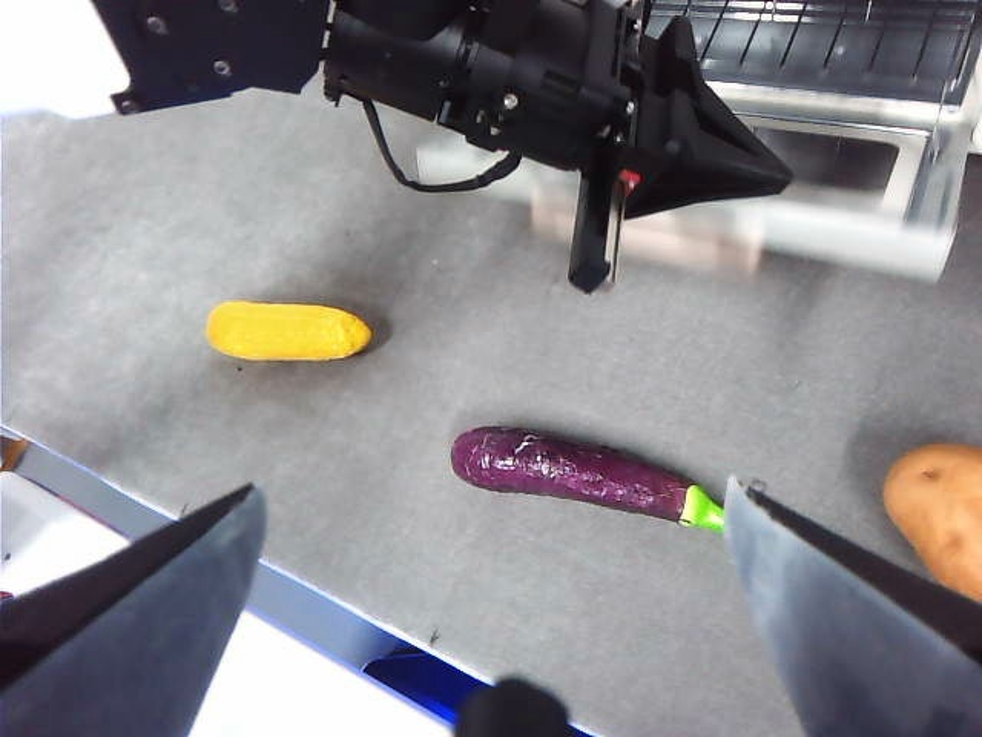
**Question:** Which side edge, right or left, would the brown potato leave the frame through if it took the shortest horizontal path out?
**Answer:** Right

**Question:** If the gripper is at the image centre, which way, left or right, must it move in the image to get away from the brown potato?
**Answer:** Left

